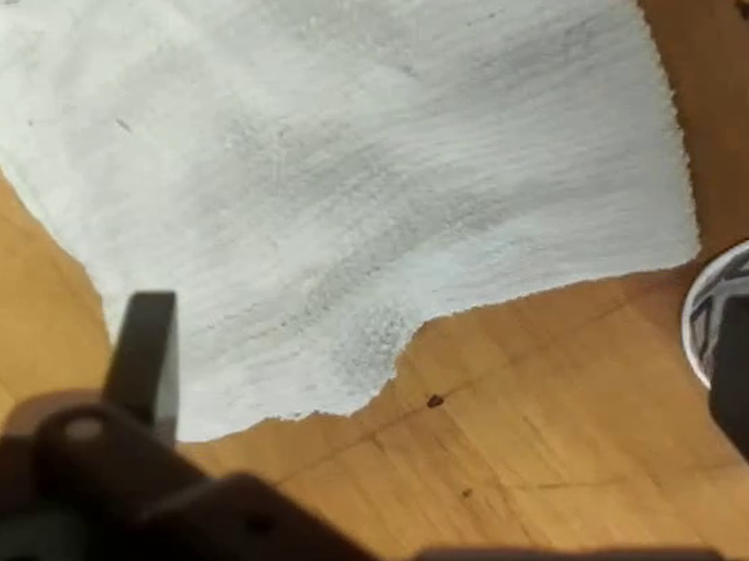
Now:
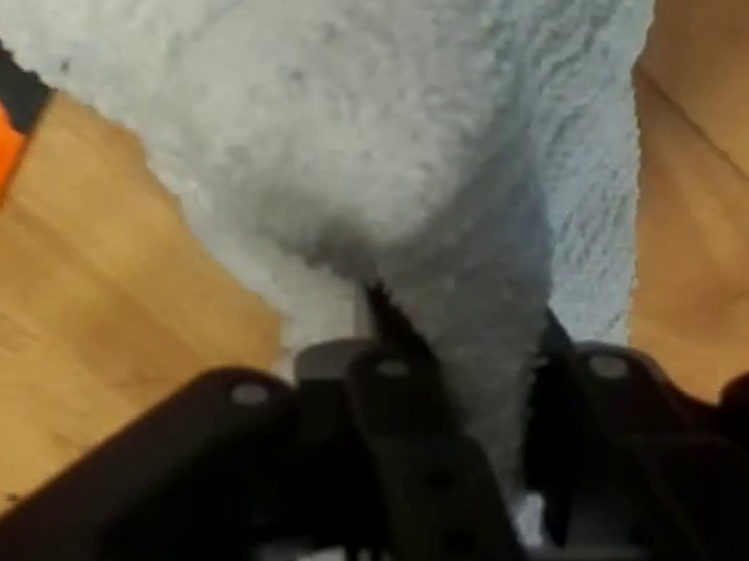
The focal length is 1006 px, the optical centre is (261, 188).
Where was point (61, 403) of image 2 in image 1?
out of view
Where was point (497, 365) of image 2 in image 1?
on the gripper
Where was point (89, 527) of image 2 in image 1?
on the gripper
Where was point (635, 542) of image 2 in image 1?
on the gripper
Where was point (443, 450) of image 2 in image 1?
on the gripper
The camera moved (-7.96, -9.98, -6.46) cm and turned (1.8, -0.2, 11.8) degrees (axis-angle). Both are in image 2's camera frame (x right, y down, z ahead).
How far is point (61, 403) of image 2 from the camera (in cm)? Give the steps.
In image 1: out of view, so can't triangulate
Depth by eye ≈ 41.2 cm
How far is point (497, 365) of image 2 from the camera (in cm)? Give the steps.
In image 1: it moves with the camera, so can't triangulate
Depth by eye ≈ 14.1 cm
